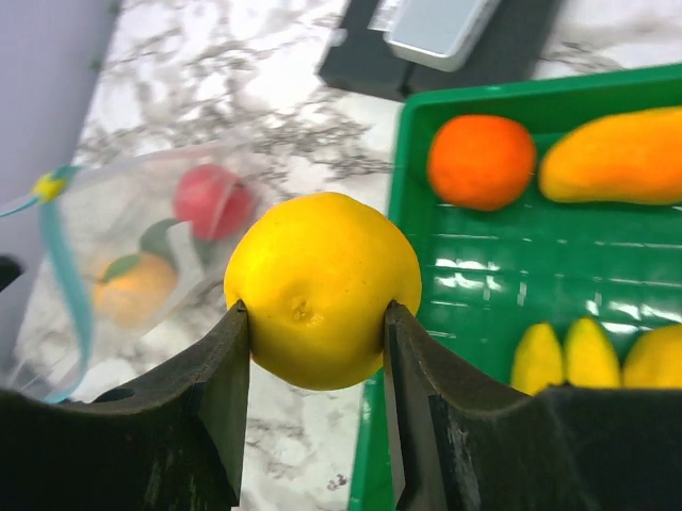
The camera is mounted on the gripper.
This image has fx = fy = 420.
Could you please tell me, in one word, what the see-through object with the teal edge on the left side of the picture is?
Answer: Bag
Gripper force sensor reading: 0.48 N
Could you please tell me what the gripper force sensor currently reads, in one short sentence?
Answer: The gripper force sensor reads 0.48 N.
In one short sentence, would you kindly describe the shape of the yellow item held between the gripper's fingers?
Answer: It is roundish, like a slightly flattened ball.
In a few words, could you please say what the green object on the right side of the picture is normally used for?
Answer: Holding or carrying items
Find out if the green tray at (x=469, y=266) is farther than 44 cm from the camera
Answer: no
